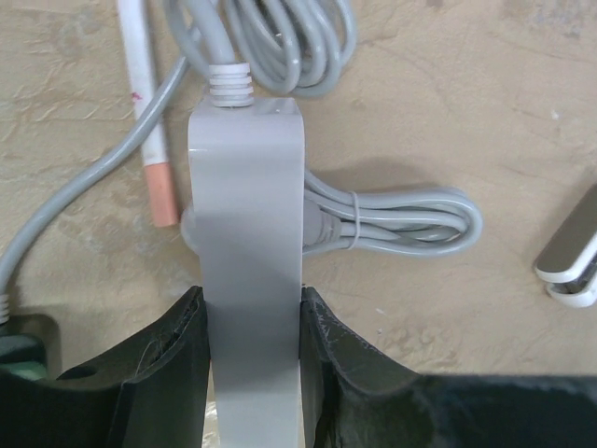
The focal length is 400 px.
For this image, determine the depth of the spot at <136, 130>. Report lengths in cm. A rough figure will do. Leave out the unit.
19
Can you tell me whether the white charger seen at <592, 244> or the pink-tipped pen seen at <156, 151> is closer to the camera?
pink-tipped pen
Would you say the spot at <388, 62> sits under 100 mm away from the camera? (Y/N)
N
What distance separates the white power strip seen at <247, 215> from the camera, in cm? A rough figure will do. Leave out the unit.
10
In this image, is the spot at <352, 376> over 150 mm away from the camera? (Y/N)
N
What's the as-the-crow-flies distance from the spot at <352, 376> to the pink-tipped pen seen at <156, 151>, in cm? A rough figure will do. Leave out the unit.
16
